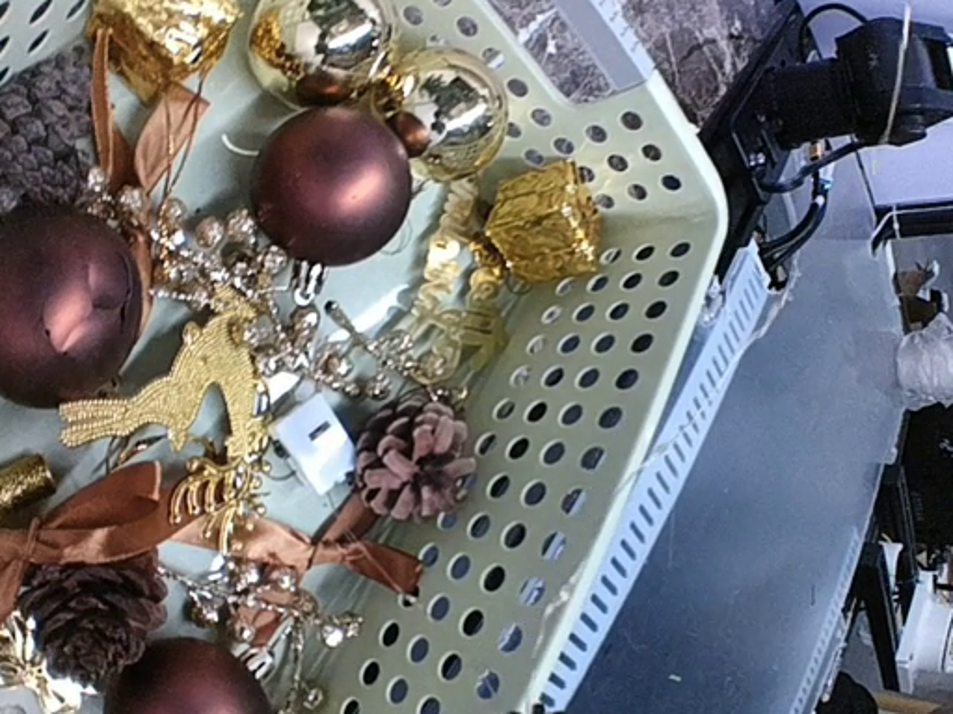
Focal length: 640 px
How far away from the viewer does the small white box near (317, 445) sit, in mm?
192mm or so.

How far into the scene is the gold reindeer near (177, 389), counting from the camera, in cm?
That's 16.2cm.

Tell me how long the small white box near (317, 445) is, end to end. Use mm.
Around 28mm long.

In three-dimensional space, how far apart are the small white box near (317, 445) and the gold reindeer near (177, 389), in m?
My estimate is 0.048m.

